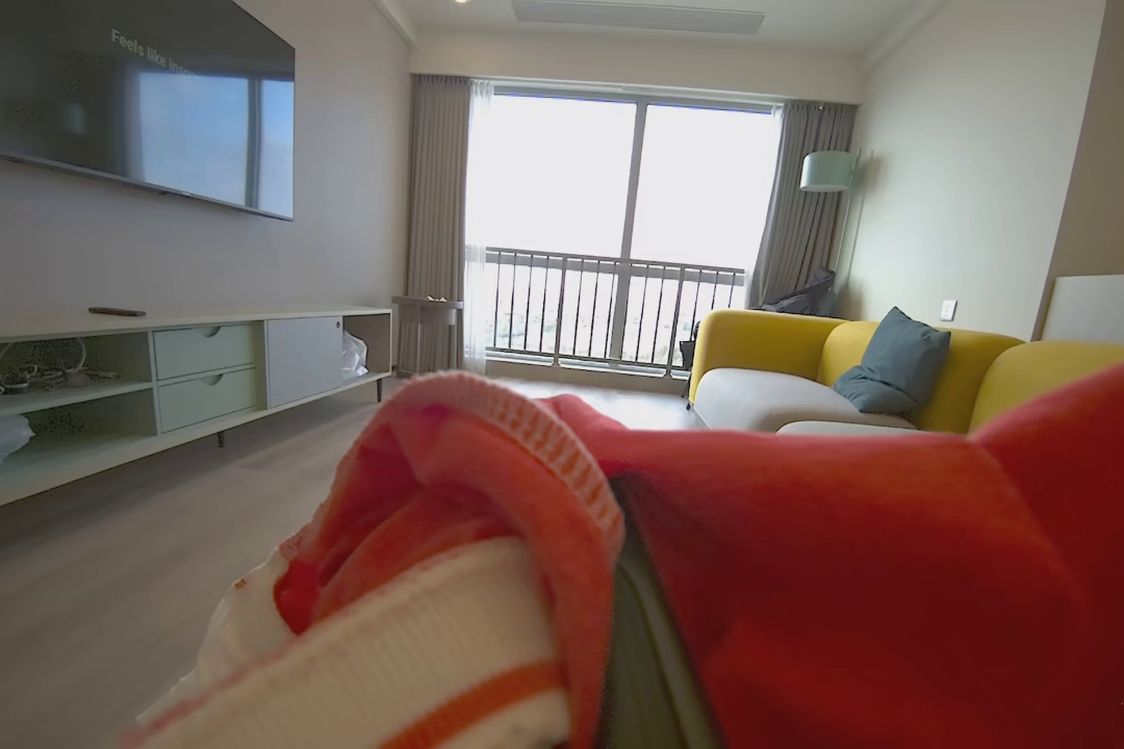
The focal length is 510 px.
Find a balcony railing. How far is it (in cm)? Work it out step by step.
Location: (604, 310)
Edges: (607, 363), (616, 258)
Span in pixels = sqrt((616 - 607)^2 + (363 - 258)^2) = 105 px
True span ≈ 75.0 cm
Depth = focal length * true span / span in pixels = 510 * 75.0 / 105 = 364.3 cm
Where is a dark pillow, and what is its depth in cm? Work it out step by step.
Location: (904, 357)
Edges: (867, 412), (930, 326)
Span in pixels = sqrt((930 - 867)^2 + (412 - 326)^2) = 107 px
True span ≈ 32.9 cm
Depth = focal length * true span / span in pixels = 510 * 32.9 / 107 = 156.8 cm
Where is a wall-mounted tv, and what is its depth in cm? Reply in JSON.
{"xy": [132, 86], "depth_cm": 140.8}
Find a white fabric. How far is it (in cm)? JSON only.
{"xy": [747, 398], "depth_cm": 188.9}
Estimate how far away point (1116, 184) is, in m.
1.541
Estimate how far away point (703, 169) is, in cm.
342.7
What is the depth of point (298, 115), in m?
2.281
